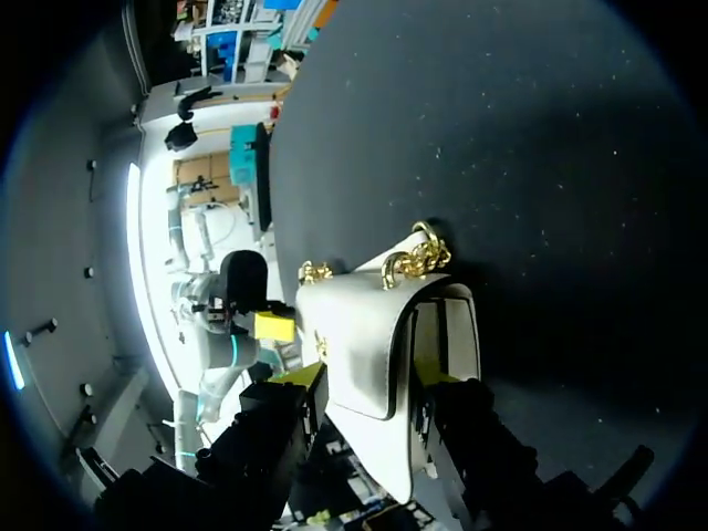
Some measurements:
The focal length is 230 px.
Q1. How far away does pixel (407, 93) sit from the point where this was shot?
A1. 4.6 in

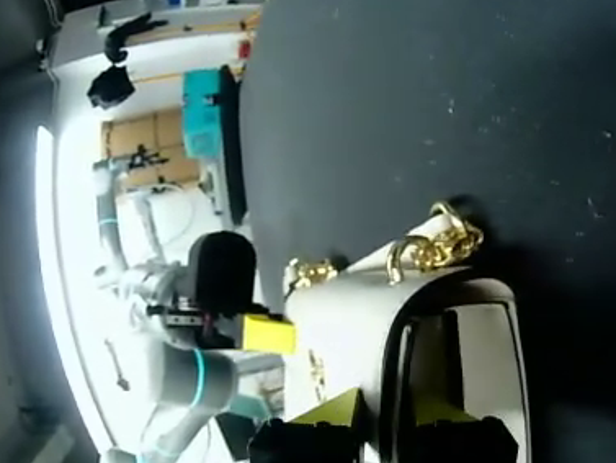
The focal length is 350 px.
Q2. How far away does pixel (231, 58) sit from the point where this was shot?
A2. 130.8 in

